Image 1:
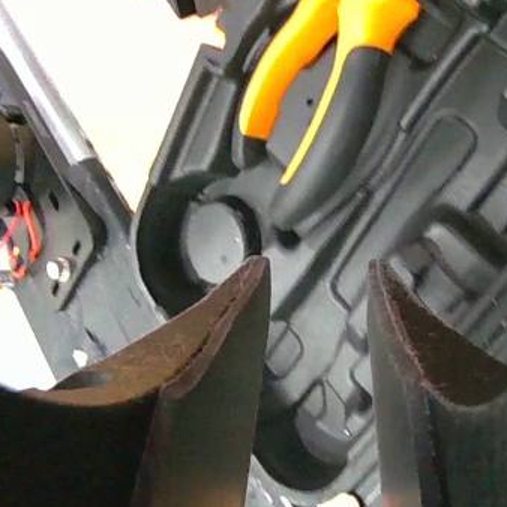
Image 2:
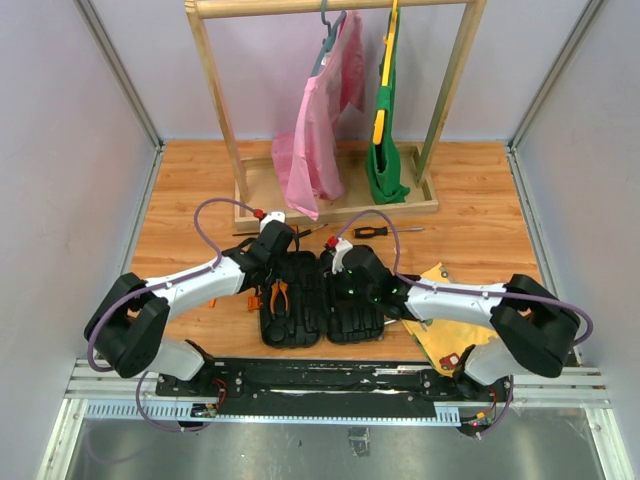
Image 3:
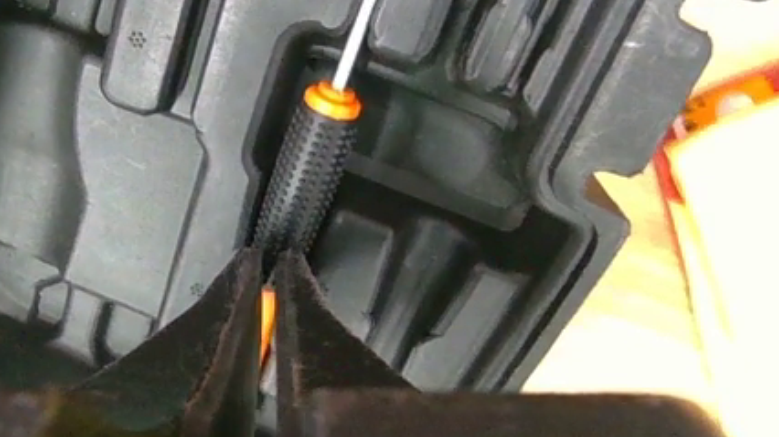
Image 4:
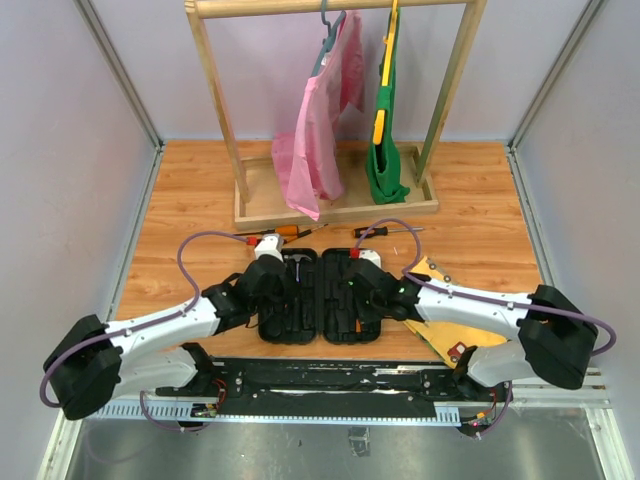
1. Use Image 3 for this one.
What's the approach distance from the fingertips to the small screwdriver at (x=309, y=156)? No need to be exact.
7 mm
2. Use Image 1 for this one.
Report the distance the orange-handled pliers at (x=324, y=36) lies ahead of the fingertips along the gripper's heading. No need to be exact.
82 mm
